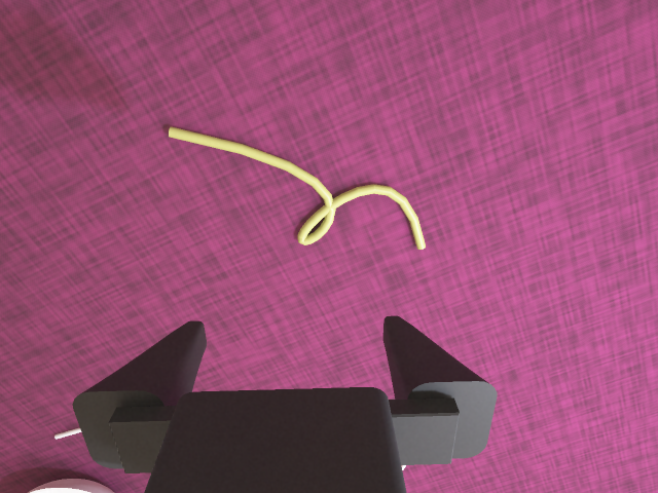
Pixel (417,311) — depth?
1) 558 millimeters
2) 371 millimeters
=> 2)
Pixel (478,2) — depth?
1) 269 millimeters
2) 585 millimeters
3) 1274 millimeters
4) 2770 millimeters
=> 1)
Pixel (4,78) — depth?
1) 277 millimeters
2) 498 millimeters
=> 1)
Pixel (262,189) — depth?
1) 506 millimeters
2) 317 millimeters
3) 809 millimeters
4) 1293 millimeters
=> 2)
